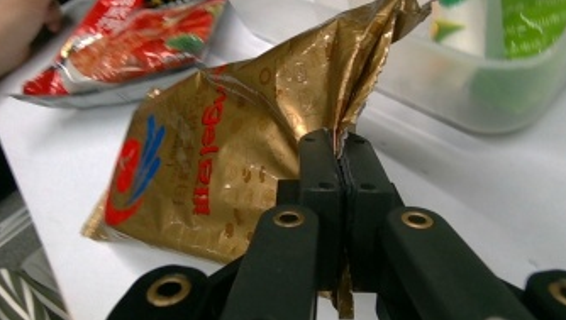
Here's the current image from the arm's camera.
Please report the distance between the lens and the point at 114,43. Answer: roughly 26.3 centimeters
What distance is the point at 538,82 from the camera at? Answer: roughly 12.9 centimeters
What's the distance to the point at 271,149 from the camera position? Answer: roughly 13.3 centimeters
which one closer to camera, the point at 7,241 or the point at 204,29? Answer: the point at 204,29
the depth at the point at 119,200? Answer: roughly 18.5 centimeters
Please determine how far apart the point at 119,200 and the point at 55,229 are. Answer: roughly 7.1 centimeters
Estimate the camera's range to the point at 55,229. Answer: roughly 22.5 centimeters
